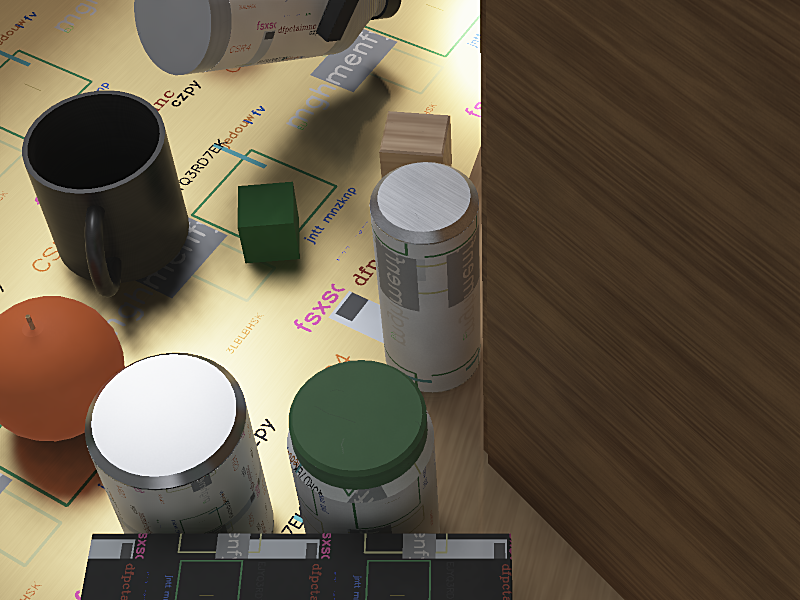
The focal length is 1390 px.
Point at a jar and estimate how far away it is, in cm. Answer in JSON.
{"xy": [363, 452], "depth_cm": 60.8}
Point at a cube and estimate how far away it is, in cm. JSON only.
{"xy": [268, 222], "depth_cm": 80.3}
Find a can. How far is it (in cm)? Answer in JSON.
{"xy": [428, 273], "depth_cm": 67.6}
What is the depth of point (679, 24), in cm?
40.9
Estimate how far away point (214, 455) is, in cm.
61.7
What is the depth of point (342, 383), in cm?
63.1
